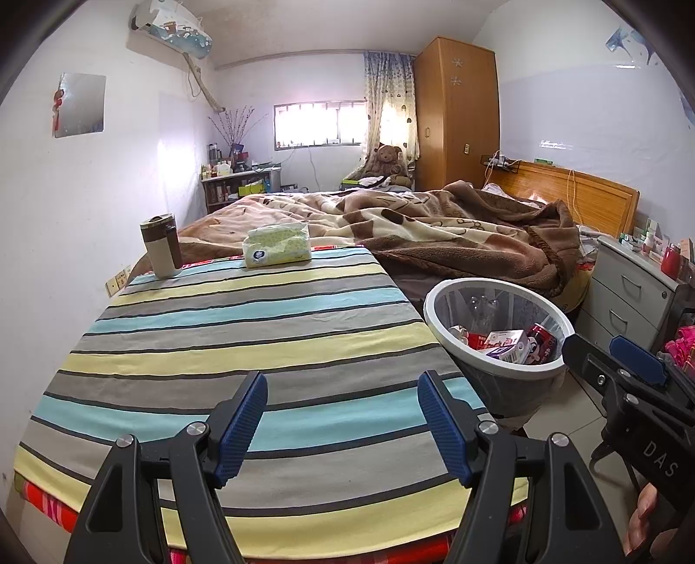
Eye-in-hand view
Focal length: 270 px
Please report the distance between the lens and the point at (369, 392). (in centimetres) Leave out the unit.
24.5
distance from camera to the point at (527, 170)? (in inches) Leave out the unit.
54.6
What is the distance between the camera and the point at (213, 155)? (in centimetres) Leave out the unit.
220.1
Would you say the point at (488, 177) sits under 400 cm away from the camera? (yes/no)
yes
